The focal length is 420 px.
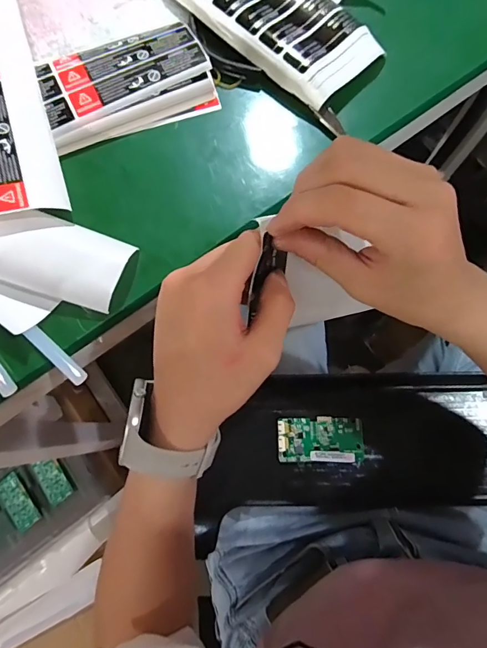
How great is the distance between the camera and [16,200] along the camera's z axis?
303 millimetres

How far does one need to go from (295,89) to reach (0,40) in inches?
9.77

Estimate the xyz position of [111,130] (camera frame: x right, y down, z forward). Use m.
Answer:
(-0.114, -0.166, 0.357)

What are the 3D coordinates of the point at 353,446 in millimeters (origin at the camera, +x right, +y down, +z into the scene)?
(123, 137, 467)

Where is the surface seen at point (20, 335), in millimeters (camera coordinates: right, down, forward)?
(-168, 9, 314)

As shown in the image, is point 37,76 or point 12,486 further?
point 12,486

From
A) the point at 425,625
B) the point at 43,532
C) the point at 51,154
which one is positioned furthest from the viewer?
the point at 43,532

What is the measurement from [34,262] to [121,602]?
25.1cm

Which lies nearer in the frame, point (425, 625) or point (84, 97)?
point (425, 625)

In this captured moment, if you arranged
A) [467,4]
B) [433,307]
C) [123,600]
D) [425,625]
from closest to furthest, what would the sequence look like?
[433,307] → [425,625] → [123,600] → [467,4]

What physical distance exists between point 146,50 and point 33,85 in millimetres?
99

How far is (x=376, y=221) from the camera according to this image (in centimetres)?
18.9

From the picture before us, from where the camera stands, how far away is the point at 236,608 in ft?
1.373

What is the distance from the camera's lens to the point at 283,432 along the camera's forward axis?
470mm

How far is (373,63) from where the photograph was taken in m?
0.367

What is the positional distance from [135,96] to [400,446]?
482 mm

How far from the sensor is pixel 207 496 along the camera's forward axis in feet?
1.557

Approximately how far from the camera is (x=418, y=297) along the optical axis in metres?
0.217

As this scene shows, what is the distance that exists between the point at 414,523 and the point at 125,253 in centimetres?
39.1

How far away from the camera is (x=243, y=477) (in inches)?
19.20

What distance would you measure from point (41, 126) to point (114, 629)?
379 millimetres

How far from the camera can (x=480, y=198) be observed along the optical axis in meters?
1.132
